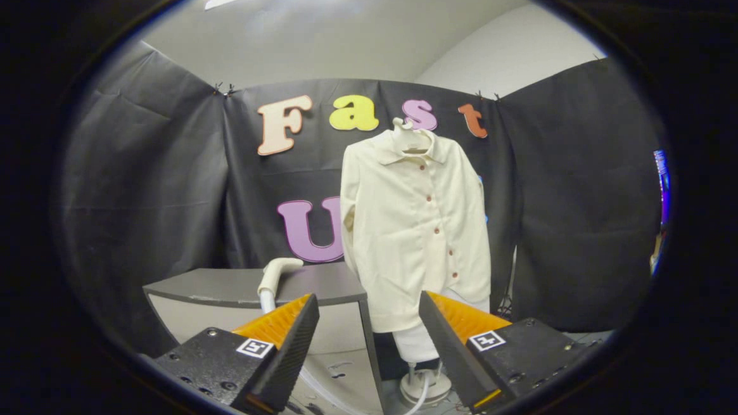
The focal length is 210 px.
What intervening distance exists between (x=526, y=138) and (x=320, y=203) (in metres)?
1.25

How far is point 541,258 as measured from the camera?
33.58 inches

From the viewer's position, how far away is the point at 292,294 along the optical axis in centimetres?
32.9

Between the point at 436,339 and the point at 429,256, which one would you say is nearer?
the point at 436,339

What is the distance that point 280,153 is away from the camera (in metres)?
0.82

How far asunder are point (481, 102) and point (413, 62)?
1.24 meters

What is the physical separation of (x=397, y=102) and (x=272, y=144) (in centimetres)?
69.0

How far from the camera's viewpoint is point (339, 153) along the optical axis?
2.892ft

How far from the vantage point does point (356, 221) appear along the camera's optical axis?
0.50 meters

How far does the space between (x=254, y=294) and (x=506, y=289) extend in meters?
1.38

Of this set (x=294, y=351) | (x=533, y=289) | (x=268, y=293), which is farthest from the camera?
(x=533, y=289)

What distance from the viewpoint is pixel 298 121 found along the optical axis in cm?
84.6

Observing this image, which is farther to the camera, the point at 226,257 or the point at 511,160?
the point at 511,160

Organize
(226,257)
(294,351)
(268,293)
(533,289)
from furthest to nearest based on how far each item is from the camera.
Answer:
1. (533,289)
2. (226,257)
3. (268,293)
4. (294,351)

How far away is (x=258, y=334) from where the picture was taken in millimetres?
78

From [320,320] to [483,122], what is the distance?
143.9 cm

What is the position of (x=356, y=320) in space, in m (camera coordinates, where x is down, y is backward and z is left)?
(0.240, -0.330, 0.022)

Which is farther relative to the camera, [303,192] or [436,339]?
[303,192]

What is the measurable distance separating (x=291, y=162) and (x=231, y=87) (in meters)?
0.70

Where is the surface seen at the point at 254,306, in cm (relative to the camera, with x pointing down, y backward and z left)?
(20.0, -28.4, 20.0)

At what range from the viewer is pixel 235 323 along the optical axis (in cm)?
27.2

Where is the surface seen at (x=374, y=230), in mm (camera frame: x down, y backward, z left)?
(63, -496, -12)

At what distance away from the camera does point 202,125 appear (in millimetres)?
648
